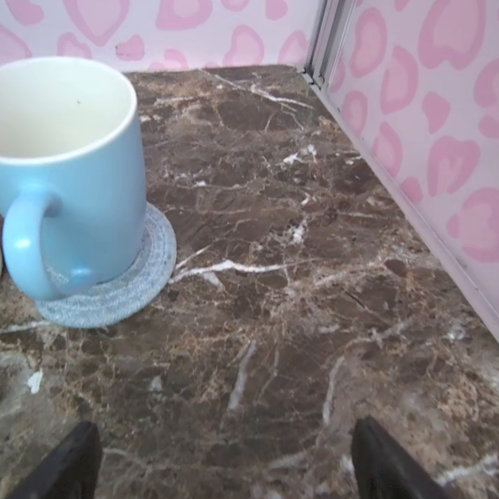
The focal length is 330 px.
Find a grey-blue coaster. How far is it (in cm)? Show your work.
Location: (98, 307)
Endpoints: (65, 326), (173, 231)
Size in the image = sqrt((173 - 65)^2 + (326 - 231)^2) = 144 px
Actual size: about 9.4 cm
Depth = focal length * actual size / size in the image = 330 * 9.4 / 144 = 21.5 cm
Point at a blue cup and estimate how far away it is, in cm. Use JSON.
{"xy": [40, 122], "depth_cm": 19.0}
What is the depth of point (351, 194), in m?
0.30
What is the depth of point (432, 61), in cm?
32.9
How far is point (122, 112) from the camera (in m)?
0.18
